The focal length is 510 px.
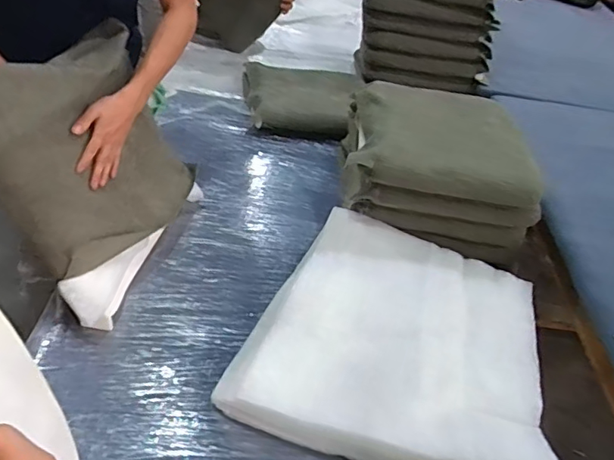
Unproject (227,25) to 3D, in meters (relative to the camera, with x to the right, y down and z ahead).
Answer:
(-0.307, -0.793, 1.976)

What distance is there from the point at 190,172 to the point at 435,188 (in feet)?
1.91

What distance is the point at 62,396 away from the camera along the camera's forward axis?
2.875ft

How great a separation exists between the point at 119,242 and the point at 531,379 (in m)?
0.81

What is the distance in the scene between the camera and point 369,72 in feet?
6.13

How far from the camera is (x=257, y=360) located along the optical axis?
2.824 ft

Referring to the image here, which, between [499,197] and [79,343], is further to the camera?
[499,197]

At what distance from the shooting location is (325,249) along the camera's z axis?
1092mm

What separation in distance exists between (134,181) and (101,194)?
0.362 ft

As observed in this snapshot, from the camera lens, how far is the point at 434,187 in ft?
3.60

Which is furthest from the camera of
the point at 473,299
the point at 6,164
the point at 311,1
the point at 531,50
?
the point at 311,1

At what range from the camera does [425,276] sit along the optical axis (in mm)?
1101

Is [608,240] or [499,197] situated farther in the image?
[608,240]

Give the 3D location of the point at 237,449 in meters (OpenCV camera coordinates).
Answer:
(-0.113, 0.358, 0.832)

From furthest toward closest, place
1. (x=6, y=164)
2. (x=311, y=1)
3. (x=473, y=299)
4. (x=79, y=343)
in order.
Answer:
(x=311, y=1) > (x=473, y=299) > (x=79, y=343) > (x=6, y=164)

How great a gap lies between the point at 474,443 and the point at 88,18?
1.01 metres

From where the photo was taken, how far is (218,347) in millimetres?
968

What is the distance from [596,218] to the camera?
139.5 centimetres

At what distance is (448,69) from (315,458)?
4.629ft

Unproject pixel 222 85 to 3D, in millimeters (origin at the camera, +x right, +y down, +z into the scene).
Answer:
(-306, -524, 1846)

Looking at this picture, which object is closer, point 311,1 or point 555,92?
point 555,92

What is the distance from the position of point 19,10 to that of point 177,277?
579 mm

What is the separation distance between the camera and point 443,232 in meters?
1.16
